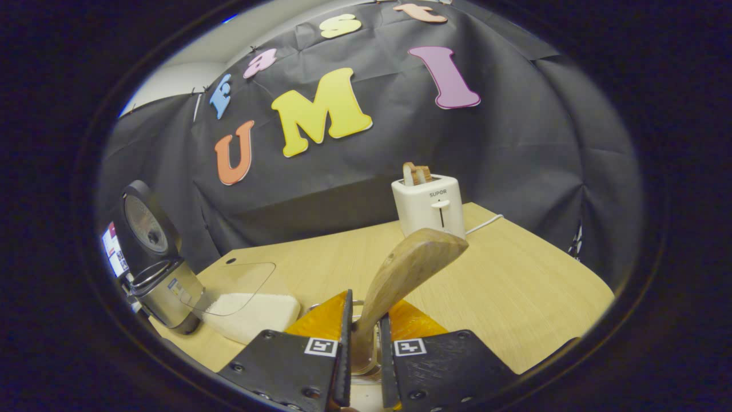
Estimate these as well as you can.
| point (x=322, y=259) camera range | 19.8in |
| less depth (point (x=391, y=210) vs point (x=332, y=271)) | point (x=332, y=271) |
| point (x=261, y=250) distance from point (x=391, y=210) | 22.4in |
